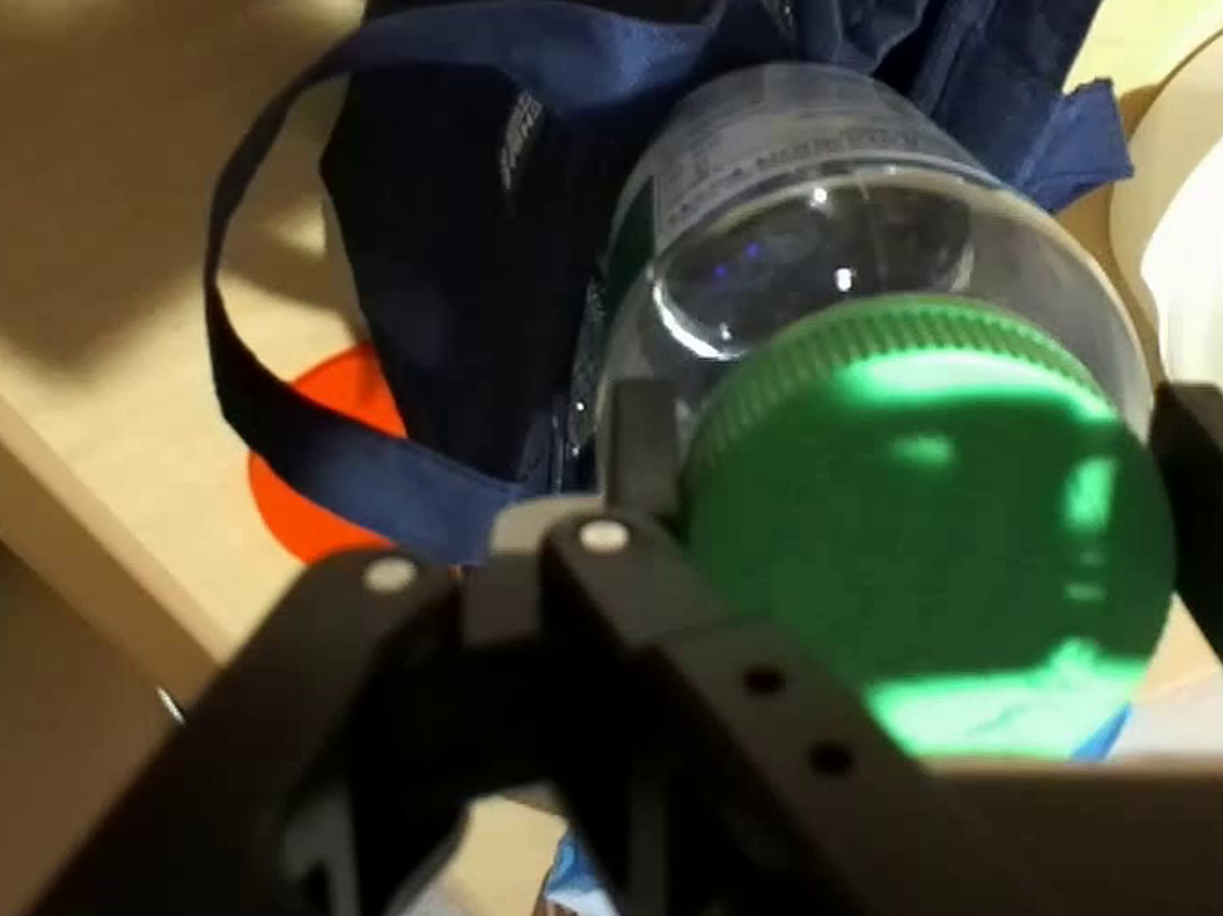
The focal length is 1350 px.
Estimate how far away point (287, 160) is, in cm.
53.9
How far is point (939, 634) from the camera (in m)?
0.150
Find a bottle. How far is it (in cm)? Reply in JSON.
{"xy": [869, 312], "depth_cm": 15.2}
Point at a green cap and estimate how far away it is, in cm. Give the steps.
Position in the image: (926, 502)
Edge pixels: (753, 354), (1139, 678)
Size in the image = √((1139 − 753)² + (678 − 354)²) = 504 px
Real size ≈ 5.7 cm
Depth = focal length × real size ÷ size in the image = 1350 × 5.7 ÷ 504 = 15.3 cm
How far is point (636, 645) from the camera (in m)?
0.101
